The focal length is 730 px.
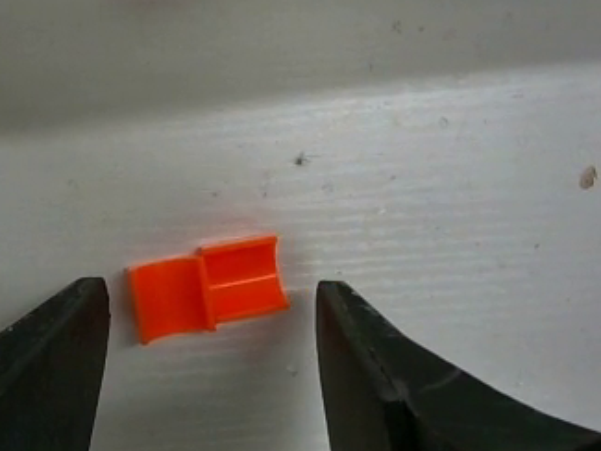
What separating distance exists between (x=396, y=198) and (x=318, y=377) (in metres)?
0.044

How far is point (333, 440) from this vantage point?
133 mm

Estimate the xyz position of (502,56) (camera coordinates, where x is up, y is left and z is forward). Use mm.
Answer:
(39, -46, 170)

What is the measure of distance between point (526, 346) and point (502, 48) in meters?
0.070

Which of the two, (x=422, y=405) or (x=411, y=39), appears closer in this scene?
(x=422, y=405)

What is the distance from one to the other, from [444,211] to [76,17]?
3.60 inches

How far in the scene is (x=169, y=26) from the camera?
0.152m

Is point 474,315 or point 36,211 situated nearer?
point 36,211

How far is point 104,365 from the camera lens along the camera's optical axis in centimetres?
14.9

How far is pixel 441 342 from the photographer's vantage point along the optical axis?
0.169 metres

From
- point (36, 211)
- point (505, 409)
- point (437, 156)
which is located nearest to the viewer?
point (505, 409)

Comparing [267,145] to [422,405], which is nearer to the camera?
[422,405]

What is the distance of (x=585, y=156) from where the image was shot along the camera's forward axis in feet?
0.577

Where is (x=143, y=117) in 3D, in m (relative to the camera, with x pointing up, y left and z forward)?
(0.023, 0.033, 0.151)

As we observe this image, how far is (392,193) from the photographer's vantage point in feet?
0.541

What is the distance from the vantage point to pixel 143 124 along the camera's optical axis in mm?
151

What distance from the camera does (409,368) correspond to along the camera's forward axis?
0.319 ft

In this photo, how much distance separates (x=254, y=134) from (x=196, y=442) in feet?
0.224

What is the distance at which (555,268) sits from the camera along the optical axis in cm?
17.5

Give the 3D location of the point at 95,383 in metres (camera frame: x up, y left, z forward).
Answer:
(-0.030, 0.039, 0.134)

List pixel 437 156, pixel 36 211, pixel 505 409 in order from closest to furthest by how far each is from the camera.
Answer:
pixel 505 409 < pixel 36 211 < pixel 437 156

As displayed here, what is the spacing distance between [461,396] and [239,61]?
0.307 ft

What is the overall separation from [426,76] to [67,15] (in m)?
0.080
